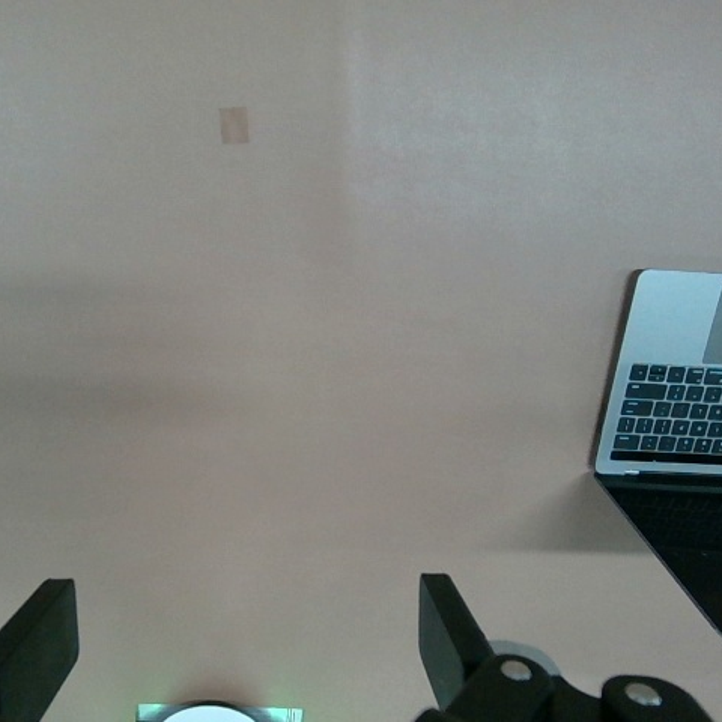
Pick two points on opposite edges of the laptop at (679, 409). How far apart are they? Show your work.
Real span ≈ 27.8 cm
Opposite edges: (679, 271), (679, 582)
Span in the image = 582 − 271 = 311 px
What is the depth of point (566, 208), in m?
0.529
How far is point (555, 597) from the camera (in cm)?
64.7
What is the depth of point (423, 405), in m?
0.581
